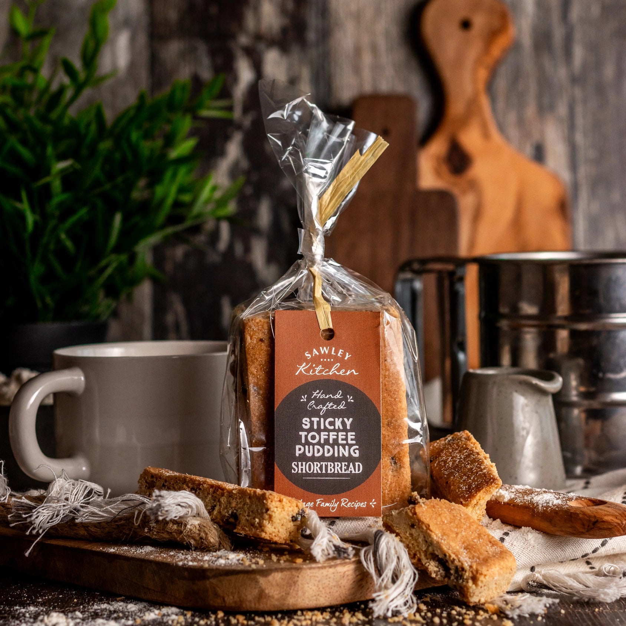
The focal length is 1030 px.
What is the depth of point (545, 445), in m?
0.562
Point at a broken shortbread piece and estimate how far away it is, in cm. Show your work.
Position in the image: (235, 505)
Endpoints: (141, 474), (302, 527)
Size in pixels = √((302 - 141)² + (527 - 474)²) = 169 px
Real size ≈ 7.6 cm
Distance from the camera = focal length · real size / size in pixels = 1030 · 7.6 / 169 = 46.3 cm
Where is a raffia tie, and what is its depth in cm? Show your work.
Position in the image: (327, 211)
Endpoints: (320, 328), (378, 136)
Size in pixels = √((378 - 320)² + (328 - 136)²) = 201 px
Real size ≈ 10.3 cm
Distance from the camera = focal length · real size / size in pixels = 1030 · 10.3 / 201 = 52.8 cm
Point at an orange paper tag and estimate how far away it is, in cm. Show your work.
Position in the image: (329, 412)
Endpoints: (332, 312), (334, 515)
Size in pixels = √((334 - 332)² + (515 - 312)²) = 203 px
Real size ≈ 9.8 cm
Distance from the camera = focal length · real size / size in pixels = 1030 · 9.8 / 203 = 49.7 cm
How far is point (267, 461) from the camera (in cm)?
50.2
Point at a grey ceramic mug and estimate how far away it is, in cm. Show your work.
Position in the image: (125, 411)
Endpoints: (10, 433), (221, 394)
Size in pixels = √((221 - 10)² + (433 - 394)²) = 215 px
Real size ≈ 11.1 cm
Distance from the camera = focal length · real size / size in pixels = 1030 · 11.1 / 215 = 53.2 cm
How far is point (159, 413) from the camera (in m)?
0.533
